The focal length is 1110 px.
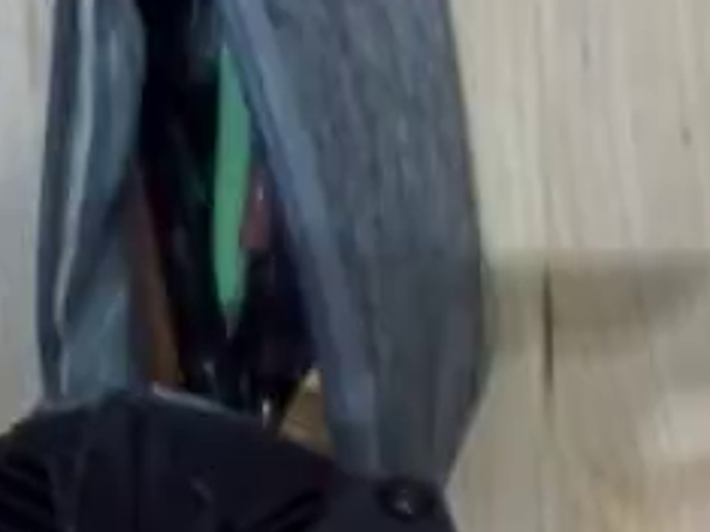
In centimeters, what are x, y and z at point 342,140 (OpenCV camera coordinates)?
(-0.3, -2.4, 22.1)

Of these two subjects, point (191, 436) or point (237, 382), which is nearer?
point (191, 436)

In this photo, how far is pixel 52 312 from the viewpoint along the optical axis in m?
0.223

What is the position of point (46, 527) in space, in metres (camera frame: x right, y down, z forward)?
(-0.044, 0.038, 0.155)

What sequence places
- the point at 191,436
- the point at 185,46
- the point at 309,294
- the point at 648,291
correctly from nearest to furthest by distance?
1. the point at 191,436
2. the point at 309,294
3. the point at 185,46
4. the point at 648,291

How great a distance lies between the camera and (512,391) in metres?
0.301

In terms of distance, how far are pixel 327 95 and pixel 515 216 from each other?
0.311 ft

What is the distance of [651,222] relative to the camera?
298 millimetres

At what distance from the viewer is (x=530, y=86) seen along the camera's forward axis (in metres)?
0.298

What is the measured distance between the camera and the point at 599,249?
299mm

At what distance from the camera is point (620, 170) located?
29.8 centimetres

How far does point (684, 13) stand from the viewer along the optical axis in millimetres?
296

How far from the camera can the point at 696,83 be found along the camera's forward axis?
296mm

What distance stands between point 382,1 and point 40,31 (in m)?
0.114

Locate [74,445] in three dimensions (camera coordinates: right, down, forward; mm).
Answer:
(-44, 28, 170)

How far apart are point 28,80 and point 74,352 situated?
0.376 ft

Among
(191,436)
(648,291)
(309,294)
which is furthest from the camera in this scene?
(648,291)

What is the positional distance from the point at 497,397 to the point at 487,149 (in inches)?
2.53

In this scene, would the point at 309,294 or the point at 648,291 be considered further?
the point at 648,291

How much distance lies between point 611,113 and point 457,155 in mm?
47

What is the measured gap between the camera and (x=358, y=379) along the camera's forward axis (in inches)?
8.51

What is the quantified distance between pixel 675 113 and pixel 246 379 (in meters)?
0.124

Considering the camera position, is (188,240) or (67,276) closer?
(67,276)
